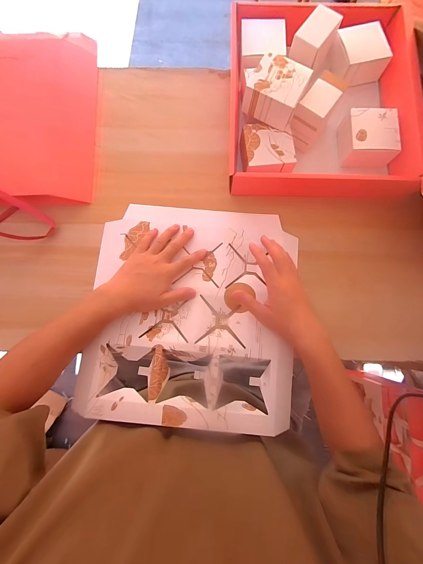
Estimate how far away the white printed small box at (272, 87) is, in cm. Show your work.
Endpoints: (287, 57), (254, 120)
Physical size ~ 12.3 cm
Size in pixels = sqrt((287 - 254)**2 + (120 - 57)**2) = 71 px
Focal length ~ 250 px
Depth = focal length * physical size / size in pixels = 250 * 12.3 / 71 = 43.3 cm
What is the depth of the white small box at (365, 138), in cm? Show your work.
Endpoints: (337, 138), (400, 138)
Physical size ~ 11.7 cm
Size in pixels = 400 - 337 = 63 px
Depth = focal length * physical size / size in pixels = 250 * 11.7 / 63 = 46.4 cm
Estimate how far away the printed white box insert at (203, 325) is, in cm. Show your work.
Endpoints: (184, 209), (185, 429)
Physical size ~ 39.4 cm
Size in pixels = sqrt((185 - 184)**2 + (429 - 209)**2) = 220 px
Depth = focal length * physical size / size in pixels = 250 * 39.4 / 220 = 44.8 cm
